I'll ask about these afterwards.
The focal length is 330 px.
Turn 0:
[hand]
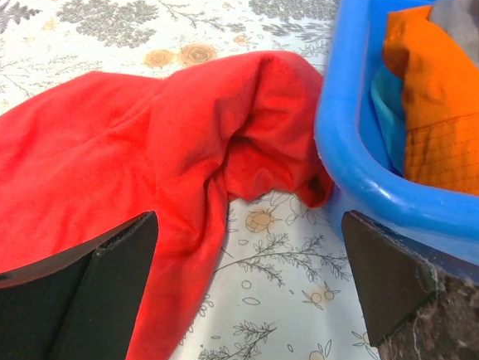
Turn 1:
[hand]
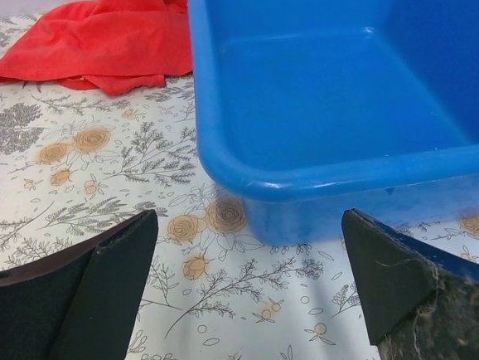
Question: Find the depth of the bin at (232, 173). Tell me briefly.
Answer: The distance from the camera to the bin at (232, 173) is 17.0 centimeters.

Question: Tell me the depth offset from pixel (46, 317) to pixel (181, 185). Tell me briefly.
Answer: The distance from the camera to pixel (181, 185) exceeds that to pixel (46, 317) by 25.0 centimeters.

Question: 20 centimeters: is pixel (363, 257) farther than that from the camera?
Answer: No

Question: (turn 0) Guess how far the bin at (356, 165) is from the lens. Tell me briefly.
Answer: The bin at (356, 165) is at a depth of 12.0 centimeters.

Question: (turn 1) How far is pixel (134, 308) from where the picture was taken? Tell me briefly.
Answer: The camera sees pixel (134, 308) at a depth of 12.3 centimeters.

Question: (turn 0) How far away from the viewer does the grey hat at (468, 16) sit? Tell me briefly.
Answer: The distance between the lens and the grey hat at (468, 16) is 23.5 centimeters.

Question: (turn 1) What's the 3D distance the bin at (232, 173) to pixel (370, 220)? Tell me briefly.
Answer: The bin at (232, 173) and pixel (370, 220) are 7.3 centimeters apart.

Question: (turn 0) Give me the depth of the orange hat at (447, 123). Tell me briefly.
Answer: The z-distance from the camera to the orange hat at (447, 123) is 18.6 centimeters.

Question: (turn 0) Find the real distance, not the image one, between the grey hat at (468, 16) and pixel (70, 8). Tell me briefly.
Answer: The segment joining the grey hat at (468, 16) and pixel (70, 8) has a length of 41.3 centimeters.

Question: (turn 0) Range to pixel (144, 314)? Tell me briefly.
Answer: From where the picture was taken, pixel (144, 314) is about 19.9 centimeters away.

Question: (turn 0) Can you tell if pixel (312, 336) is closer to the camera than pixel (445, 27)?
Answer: Yes

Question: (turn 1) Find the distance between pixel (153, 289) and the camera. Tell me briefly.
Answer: Along the camera's viewing axis, pixel (153, 289) is 25.8 centimeters out.

